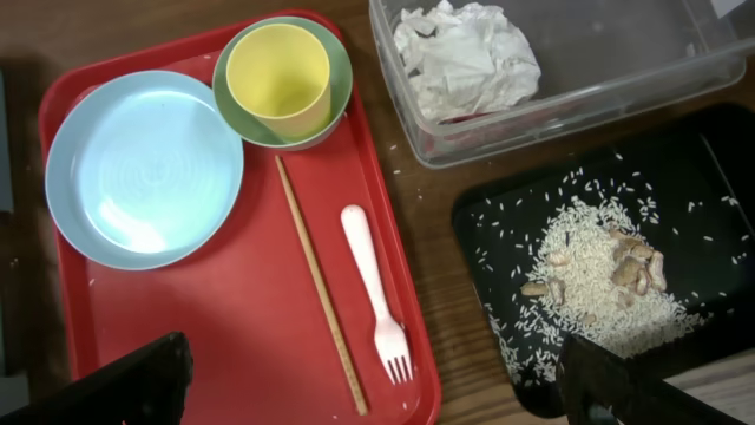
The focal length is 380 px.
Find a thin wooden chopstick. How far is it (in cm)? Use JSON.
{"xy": [358, 394], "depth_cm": 32.1}
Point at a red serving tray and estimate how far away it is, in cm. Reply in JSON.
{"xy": [234, 295], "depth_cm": 34.1}
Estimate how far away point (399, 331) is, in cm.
32.1
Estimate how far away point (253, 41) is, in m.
0.282
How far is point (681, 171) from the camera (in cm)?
34.3
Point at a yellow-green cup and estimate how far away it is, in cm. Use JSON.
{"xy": [278, 64], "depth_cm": 29.6}
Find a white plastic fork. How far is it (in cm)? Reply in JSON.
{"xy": [392, 346], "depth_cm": 31.9}
